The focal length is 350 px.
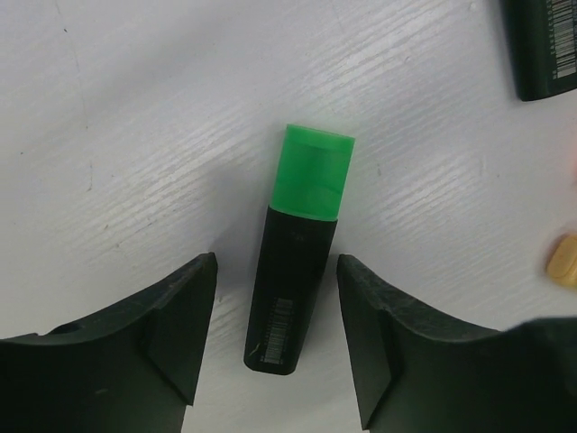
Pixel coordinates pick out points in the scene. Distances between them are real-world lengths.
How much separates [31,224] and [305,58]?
0.130 meters

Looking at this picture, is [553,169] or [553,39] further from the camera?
[553,169]

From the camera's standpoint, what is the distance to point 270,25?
0.129 m

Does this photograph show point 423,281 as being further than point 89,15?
Yes

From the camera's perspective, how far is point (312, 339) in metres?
0.161

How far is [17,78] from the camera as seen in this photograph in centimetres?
13.1

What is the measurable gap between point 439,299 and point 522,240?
0.043m

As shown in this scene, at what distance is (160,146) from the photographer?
0.139m

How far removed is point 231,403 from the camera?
0.168 meters

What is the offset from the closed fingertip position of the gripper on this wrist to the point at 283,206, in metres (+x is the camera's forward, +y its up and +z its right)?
(-0.019, 0.022, 0.003)

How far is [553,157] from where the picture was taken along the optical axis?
0.468 ft

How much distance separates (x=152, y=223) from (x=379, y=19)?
4.66 inches

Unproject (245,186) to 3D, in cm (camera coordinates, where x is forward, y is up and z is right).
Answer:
(14.3, 1.4, -1.8)

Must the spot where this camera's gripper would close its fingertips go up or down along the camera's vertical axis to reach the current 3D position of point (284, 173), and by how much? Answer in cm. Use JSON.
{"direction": "up", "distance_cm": 3.4}

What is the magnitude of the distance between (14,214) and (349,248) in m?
0.140

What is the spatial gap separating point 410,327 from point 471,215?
0.314ft

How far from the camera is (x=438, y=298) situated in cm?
15.7

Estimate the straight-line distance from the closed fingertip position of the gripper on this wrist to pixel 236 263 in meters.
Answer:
0.018

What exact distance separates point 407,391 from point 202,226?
104 mm

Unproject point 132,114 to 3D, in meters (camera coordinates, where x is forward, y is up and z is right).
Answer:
(0.135, 0.042, -0.061)

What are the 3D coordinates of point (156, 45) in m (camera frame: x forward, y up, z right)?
(0.130, 0.065, -0.050)

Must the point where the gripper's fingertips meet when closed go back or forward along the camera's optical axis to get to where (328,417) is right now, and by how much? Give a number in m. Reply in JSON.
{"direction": "forward", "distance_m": 0.022}

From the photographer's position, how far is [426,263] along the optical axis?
153 millimetres

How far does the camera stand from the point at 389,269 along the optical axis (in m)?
0.153
